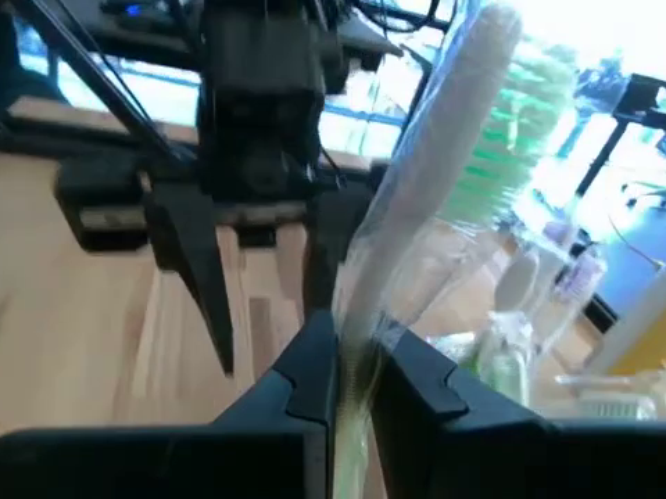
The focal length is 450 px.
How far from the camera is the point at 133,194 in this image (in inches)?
7.72

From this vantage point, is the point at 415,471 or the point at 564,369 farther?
the point at 564,369

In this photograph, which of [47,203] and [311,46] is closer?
[311,46]

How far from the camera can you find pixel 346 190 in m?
0.209

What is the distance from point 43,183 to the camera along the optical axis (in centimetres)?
46.2

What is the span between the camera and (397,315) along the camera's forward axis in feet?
0.289

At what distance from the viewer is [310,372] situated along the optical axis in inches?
2.87

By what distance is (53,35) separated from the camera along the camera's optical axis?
0.443 meters

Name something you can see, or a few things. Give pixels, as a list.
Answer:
- wrapped toothbrush (414, 208)

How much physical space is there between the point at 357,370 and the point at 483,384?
2.5 centimetres

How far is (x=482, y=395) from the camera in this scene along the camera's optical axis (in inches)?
2.59

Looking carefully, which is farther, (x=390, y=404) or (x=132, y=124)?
(x=132, y=124)

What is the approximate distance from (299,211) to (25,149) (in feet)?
1.462

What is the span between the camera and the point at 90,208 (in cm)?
19.5

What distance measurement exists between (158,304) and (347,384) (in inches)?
12.70

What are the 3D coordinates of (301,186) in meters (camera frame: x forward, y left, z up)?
(0.213, 0.015, 0.030)

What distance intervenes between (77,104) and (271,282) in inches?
16.54

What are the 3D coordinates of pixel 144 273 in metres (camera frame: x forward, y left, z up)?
(0.395, 0.169, -0.022)
